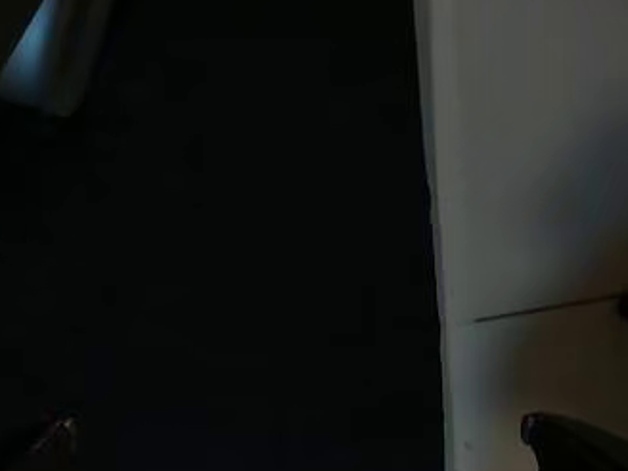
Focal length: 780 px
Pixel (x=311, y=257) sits 70.4 centimeters from the camera.
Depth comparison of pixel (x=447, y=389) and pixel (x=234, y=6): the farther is pixel (x=447, y=389).
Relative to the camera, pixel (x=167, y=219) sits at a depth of 65.9 centimeters.
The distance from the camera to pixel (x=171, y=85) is 60.4 centimeters.
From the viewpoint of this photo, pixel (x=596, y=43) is 67.2 centimeters away.
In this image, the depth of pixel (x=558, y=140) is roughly 70.2 centimeters.
